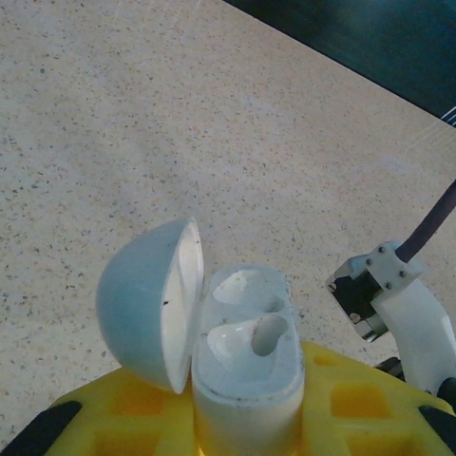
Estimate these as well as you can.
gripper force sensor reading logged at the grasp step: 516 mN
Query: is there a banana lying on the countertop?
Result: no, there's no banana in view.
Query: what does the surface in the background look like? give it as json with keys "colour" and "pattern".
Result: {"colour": "beige", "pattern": "speckled"}
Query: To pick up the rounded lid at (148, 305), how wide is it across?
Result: 0.8 in
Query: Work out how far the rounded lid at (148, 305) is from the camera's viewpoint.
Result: 2.3 in
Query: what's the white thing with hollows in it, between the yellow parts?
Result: an open earbud case
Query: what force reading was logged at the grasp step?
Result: 516 mN
